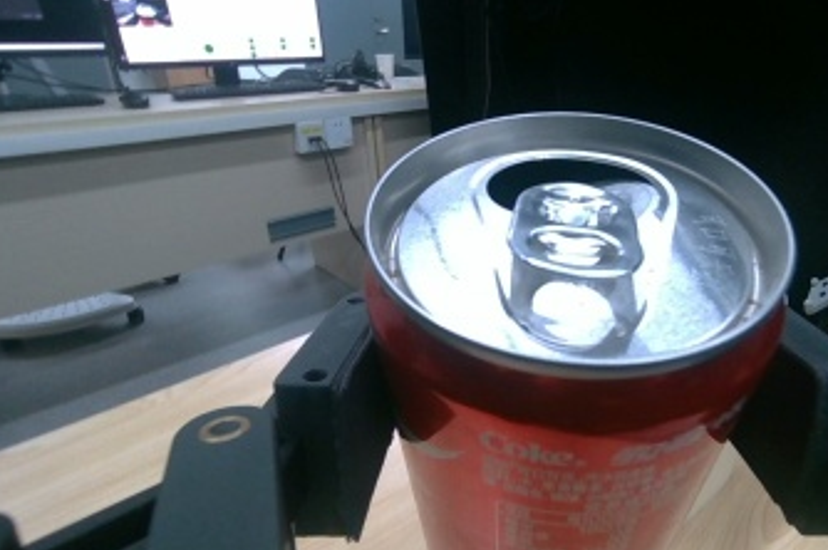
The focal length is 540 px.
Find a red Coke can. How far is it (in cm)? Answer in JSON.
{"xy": [581, 244], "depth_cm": 7.5}
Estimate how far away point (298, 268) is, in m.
2.27
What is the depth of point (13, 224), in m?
1.17
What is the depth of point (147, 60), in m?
1.52
